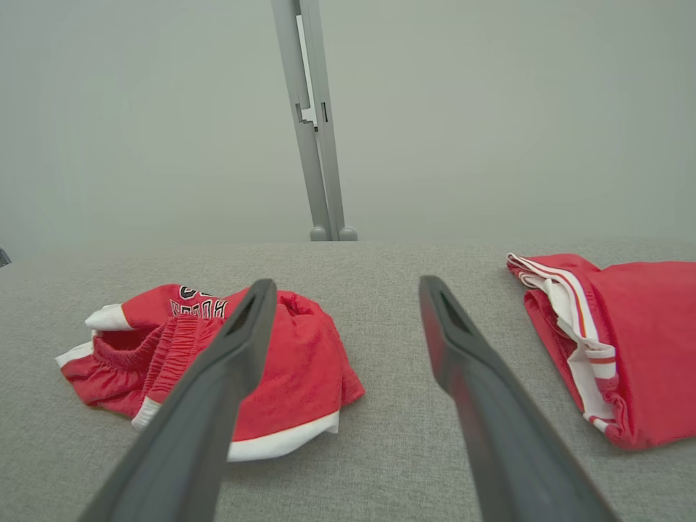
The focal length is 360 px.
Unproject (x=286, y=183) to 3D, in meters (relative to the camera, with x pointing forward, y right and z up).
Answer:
(0.778, -0.135, 0.170)

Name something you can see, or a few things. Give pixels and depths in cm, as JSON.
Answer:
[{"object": "folded garment", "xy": [675, 341], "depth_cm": 23.7}]

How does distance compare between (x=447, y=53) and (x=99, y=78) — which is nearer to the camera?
(x=447, y=53)

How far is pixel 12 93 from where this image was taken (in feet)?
2.469

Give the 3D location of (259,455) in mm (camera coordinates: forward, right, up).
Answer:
(196, -49, -109)

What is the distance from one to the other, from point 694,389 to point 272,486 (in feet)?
0.853

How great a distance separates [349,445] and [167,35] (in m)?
0.774

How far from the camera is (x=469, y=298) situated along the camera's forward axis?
341 mm

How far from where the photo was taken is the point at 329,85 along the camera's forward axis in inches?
25.55

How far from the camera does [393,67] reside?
0.618 metres

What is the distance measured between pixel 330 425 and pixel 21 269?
60.5cm

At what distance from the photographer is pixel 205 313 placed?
0.960 feet

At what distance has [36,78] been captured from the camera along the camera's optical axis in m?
0.729

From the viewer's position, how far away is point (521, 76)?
1.954 ft

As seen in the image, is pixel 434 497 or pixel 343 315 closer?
pixel 434 497

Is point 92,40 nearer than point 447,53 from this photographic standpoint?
No

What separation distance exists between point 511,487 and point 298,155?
2.431ft

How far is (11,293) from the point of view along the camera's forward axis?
0.457m
